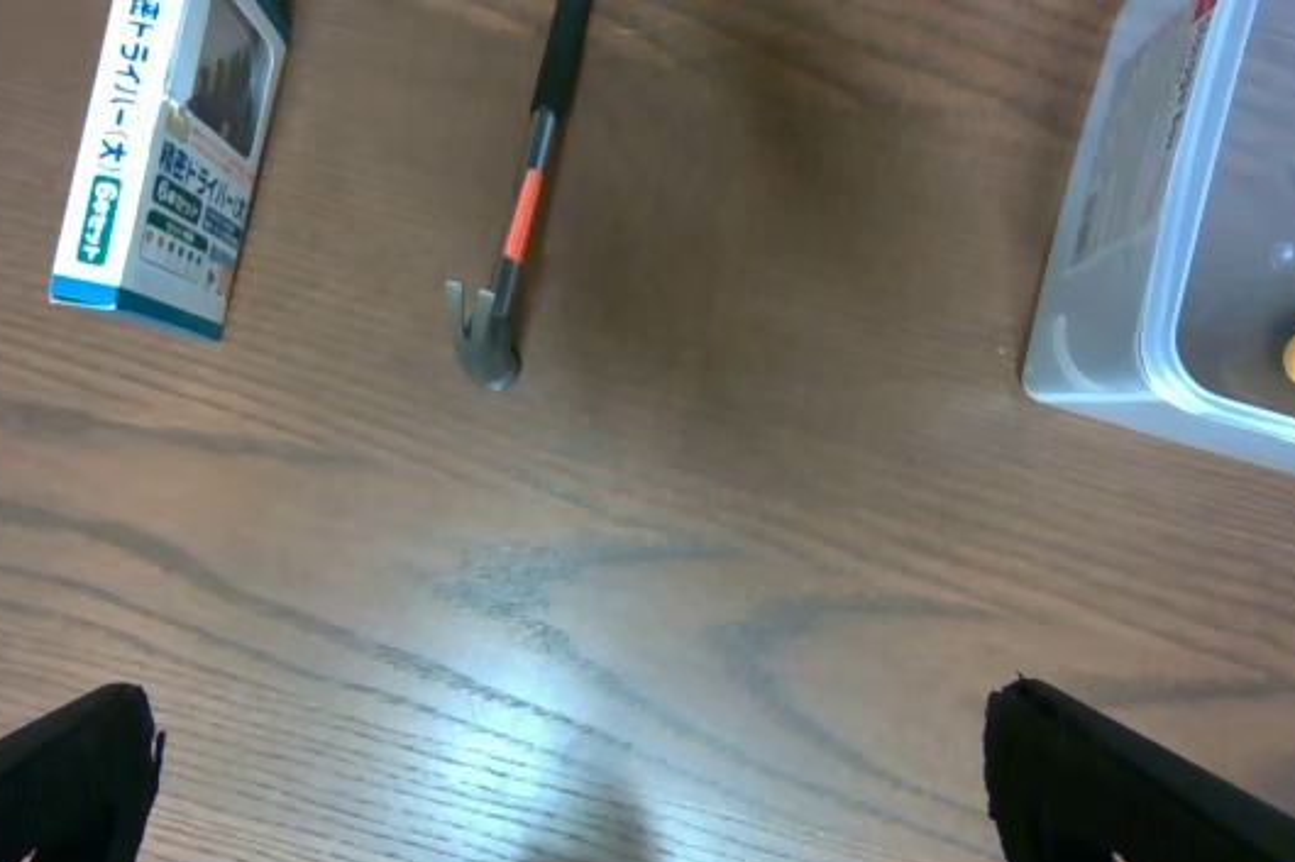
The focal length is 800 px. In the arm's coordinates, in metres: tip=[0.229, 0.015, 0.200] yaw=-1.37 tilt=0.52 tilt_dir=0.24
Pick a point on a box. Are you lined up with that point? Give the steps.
Box: pixel (162, 191)
Spot straight below the gripper: (603, 561)
Error right in the image ≈ -0.142 m
Error up in the image ≈ 0.122 m
Image right, in the arm's axes = (cos(yaw), sin(yaw)) = (cos(-1.37), sin(-1.37)) = (0.199, -0.980)
Image up, in the arm's axes = (-sin(yaw), cos(yaw)) = (0.980, 0.199)
Move = error right × image right + error up × image up = -0.142 × (0.199, -0.980) + 0.122 × (0.980, 0.199) = (0.091, 0.163) m
New position = tip + move = (0.229, 0.015) + (0.091, 0.163) = (0.320, 0.178) m
Length of the move = √(0.091² + 0.163²) = 0.187 m
Lined up (within 0.02 m)? 0.187 ≥ 0.02, so no
